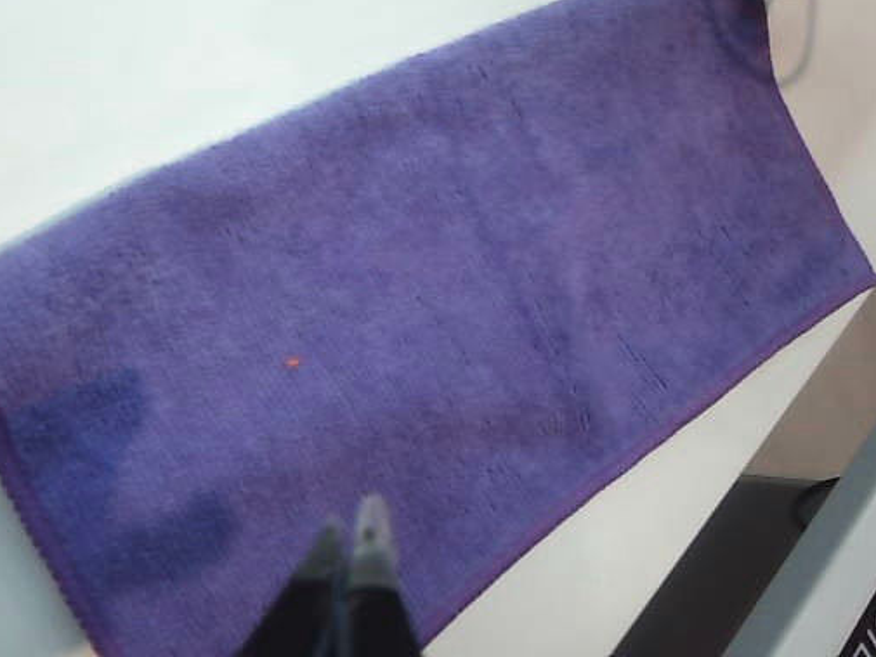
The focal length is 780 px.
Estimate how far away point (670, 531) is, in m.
0.290
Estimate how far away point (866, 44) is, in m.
0.377
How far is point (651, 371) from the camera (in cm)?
27.6
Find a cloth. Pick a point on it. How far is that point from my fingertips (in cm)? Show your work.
Where the fingertips would meet: at (347, 558), depth ≈ 9.5 cm
Cloth: at (410, 292), depth ≈ 22.5 cm
Forward = object depth − fingertip depth = 22.5 − 9.5 = 13.0 cm
Right of the fingertips ≈ 0.5 cm
Down from the fingertips ≈ -2.4 cm
Straight-line distance = √(forward² + right² + down²) = √(13.0² + 0.5² + (-2.4)²) = 13.2 cm
